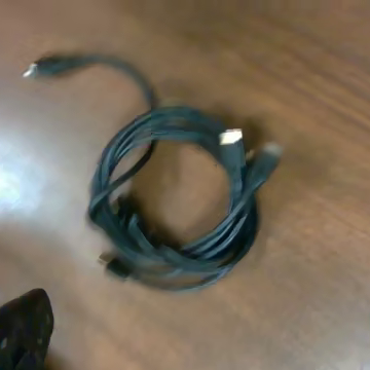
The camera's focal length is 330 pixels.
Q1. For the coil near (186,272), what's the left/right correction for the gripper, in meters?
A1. left: 0.023 m

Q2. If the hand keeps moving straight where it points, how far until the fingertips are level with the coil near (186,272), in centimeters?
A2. 14.5 cm

